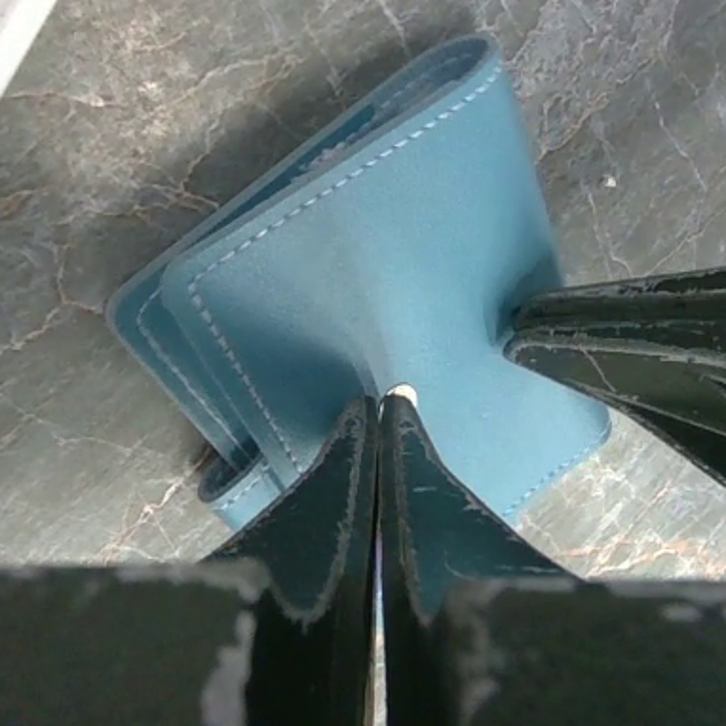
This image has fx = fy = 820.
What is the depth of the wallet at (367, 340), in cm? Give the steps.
Physical size: about 7.7 cm
Endpoints: (198, 431), (553, 241)
Size in pixels = sqrt((553 - 198)^2 + (431 - 241)^2) = 403 px
Distance = focal length * physical size / size in pixels = 820 * 7.7 / 403 = 15.7 cm
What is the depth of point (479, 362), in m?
0.165
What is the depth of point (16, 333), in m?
0.127
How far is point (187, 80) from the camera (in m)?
0.126
